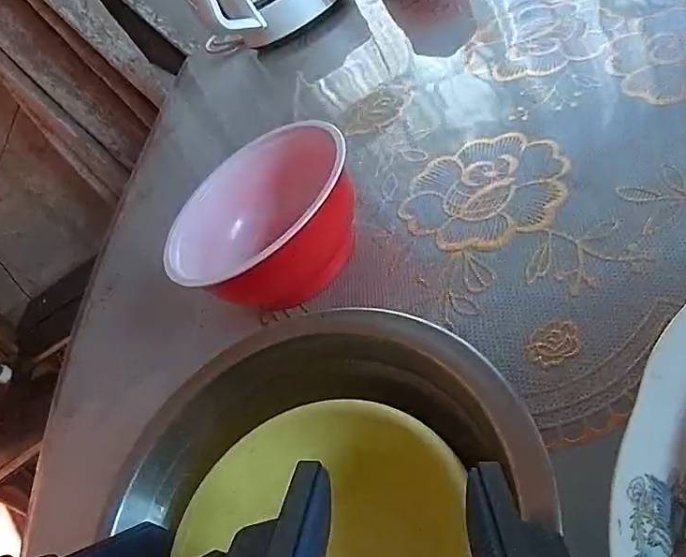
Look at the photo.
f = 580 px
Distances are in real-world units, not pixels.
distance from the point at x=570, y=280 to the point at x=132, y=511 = 8 in
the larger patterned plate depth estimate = 5 in
